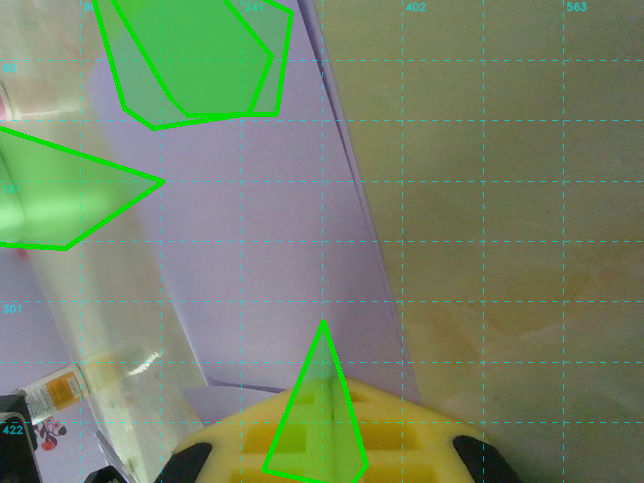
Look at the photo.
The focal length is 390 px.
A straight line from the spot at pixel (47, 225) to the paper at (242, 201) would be 0.32 meters long.
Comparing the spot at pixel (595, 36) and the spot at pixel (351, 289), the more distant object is the spot at pixel (351, 289).
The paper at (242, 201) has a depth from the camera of 0.10 meters.
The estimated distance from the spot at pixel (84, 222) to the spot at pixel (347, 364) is 0.21 meters.
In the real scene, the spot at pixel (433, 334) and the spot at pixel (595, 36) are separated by 0.05 meters, point to point.
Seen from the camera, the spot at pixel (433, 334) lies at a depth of 0.07 meters.
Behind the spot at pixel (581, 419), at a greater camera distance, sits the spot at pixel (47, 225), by 0.28 meters.
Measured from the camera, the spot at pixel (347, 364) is 0.09 meters away.
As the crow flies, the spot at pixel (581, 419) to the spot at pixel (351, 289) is 0.04 meters.
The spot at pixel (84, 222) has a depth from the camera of 0.23 meters.
